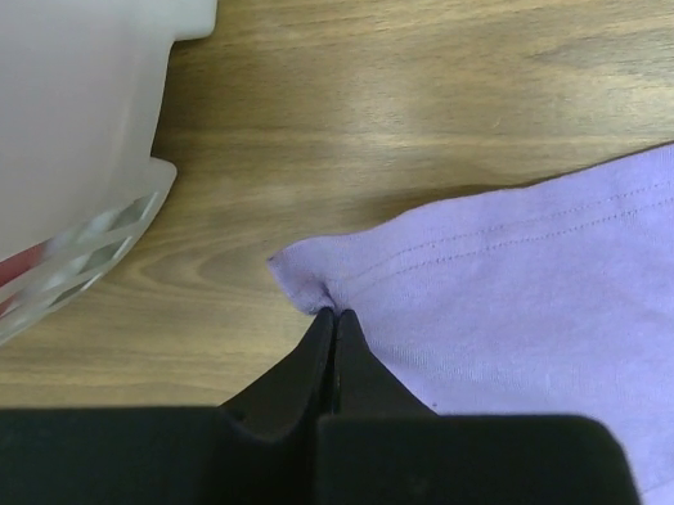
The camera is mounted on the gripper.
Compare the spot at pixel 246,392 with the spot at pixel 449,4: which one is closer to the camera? The spot at pixel 246,392.
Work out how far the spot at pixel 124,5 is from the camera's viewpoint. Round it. 12 cm.
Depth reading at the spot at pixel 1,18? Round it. 8 cm.
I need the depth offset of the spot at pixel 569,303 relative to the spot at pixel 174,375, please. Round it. -5 cm.
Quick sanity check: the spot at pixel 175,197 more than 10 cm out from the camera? Yes.
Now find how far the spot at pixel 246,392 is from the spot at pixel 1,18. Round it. 7 cm.
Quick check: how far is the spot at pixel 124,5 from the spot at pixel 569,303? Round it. 18 cm.
